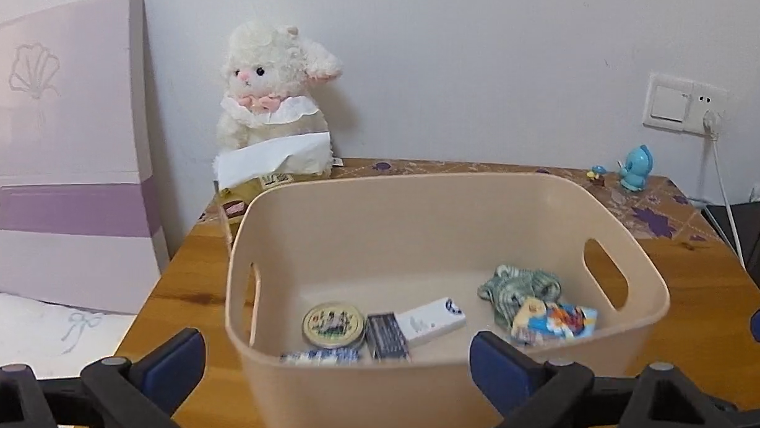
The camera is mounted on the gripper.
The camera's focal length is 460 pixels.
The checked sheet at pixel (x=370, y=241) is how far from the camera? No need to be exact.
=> no checked sheet in this image
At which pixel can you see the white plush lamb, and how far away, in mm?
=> (x=277, y=87), 552 mm
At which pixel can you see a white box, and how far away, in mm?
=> (x=431, y=323), 389 mm
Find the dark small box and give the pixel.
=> (x=387, y=337)
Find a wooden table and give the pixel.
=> (x=190, y=267)
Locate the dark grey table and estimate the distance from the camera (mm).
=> not in frame
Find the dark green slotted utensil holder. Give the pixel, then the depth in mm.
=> not in this picture
